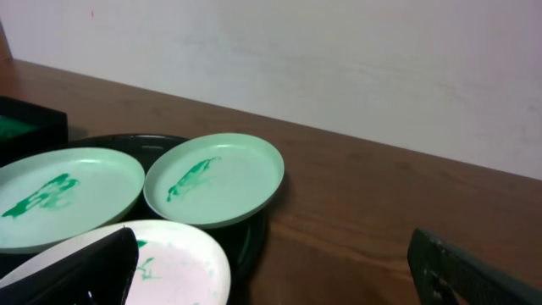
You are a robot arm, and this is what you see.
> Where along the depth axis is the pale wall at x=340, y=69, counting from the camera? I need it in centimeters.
I'd say 55.0 cm.
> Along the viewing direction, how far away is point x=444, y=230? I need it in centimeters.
Somewhere near 36.6 cm.
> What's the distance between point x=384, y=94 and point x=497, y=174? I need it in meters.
Approximately 0.261 m.
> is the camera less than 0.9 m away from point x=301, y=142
yes
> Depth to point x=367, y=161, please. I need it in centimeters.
That's 51.0 cm.
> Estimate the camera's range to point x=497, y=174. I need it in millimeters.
I'd say 518 mm.
